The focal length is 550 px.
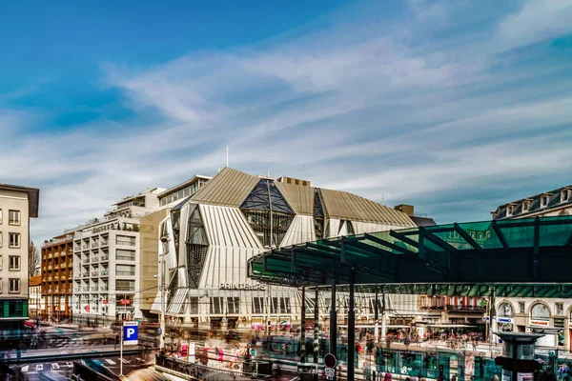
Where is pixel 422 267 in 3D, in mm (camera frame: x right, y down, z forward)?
(5377, 3017, 21641)

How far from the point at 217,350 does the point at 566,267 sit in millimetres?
27867

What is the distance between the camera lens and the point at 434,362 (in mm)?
25250

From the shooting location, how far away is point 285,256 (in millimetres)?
25922

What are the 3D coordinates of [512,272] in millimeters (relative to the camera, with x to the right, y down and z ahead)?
(7859, 2862, 19109)

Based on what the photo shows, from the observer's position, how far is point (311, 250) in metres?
22.9

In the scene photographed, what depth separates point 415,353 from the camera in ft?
90.0

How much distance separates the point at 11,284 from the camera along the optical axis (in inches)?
2355

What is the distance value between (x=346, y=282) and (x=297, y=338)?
13864 millimetres

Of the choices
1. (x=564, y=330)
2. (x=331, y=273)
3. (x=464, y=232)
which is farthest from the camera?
(x=564, y=330)

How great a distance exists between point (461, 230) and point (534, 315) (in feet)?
169

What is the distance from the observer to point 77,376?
32.5 m

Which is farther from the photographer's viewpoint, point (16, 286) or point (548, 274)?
point (16, 286)

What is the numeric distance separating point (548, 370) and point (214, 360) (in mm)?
20376

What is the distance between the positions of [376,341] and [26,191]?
42.7m

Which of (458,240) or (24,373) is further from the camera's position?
(24,373)

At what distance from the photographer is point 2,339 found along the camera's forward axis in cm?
5591

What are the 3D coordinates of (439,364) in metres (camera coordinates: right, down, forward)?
(6.92, 7.87, 24.91)

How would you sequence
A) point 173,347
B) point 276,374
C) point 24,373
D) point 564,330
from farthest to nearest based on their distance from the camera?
1. point 564,330
2. point 173,347
3. point 24,373
4. point 276,374

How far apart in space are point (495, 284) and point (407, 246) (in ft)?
16.4

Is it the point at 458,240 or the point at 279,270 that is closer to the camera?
the point at 458,240

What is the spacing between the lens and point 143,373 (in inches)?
1260

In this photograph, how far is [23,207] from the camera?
62438mm
